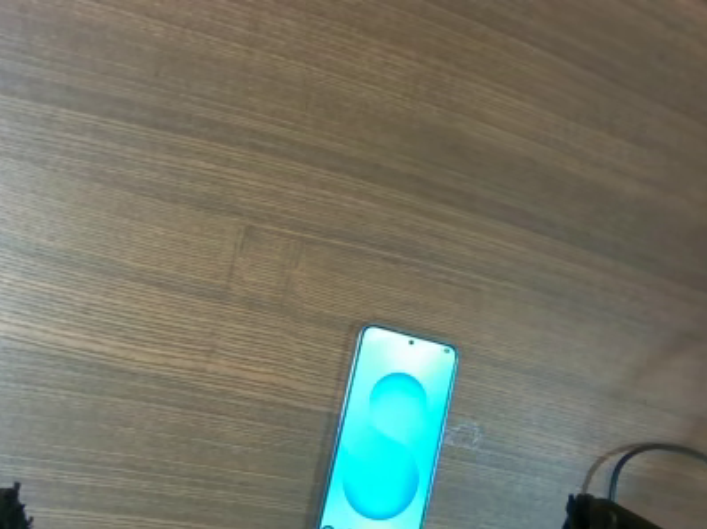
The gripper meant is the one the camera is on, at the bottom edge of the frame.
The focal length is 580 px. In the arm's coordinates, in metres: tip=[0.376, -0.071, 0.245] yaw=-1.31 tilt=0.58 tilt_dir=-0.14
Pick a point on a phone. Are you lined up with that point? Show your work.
Phone: at (402, 373)
Where the gripper would land: (194, 406)
Error right in the image ~ 0.132 m
Error up in the image ~ 0.021 m
Image right, in the arm's axes = (cos(yaw), sin(yaw)) = (cos(-1.31), sin(-1.31)) = (0.258, -0.966)
Image up, in the arm's axes = (-sin(yaw), cos(yaw)) = (0.966, 0.258)
Move = error right * image right + error up * image up = 0.132 * (0.258, -0.966) + 0.021 * (0.966, 0.258) = (0.054, -0.122) m
Goal = tip + move = (0.376, -0.071) + (0.054, -0.122) = (0.430, -0.193) m
Distance to move = sqrt(0.054**2 + (-0.122)**2) = 0.133 m
Lined up (within 0.02 m)? 0.133 >= 0.02, so no
